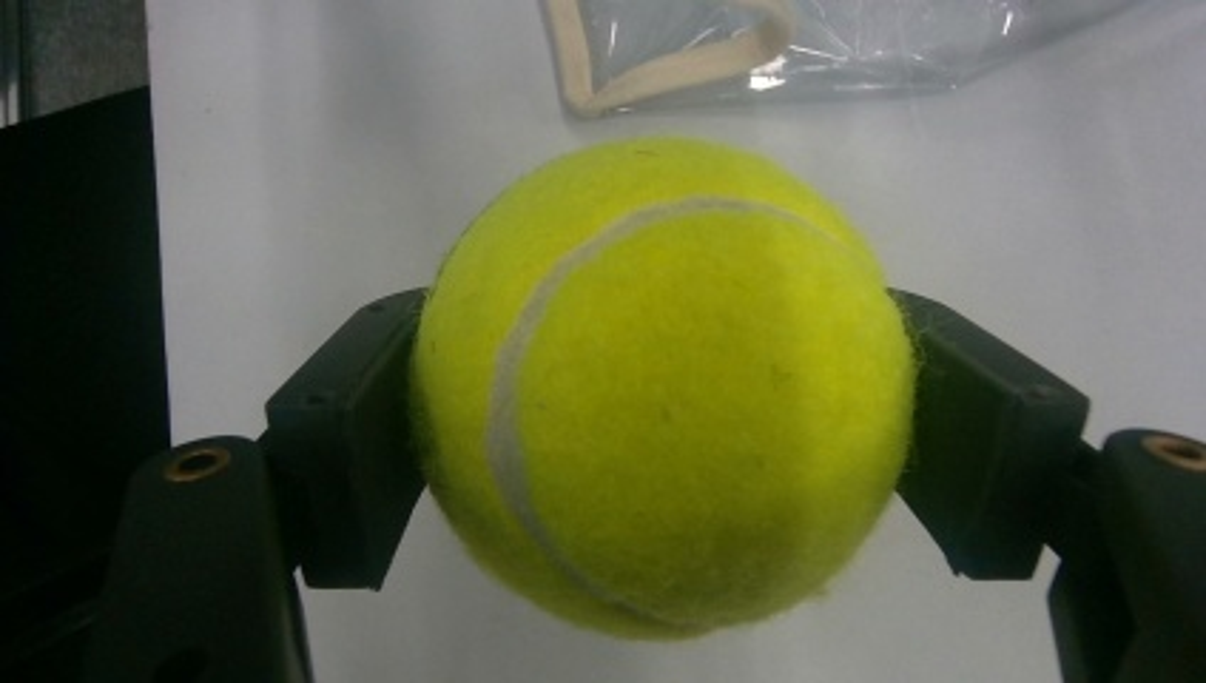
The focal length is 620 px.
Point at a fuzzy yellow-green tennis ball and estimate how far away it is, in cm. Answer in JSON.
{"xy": [664, 365], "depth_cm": 6.7}
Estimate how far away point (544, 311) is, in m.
0.068
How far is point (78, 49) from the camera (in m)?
1.034
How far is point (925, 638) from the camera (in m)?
0.178
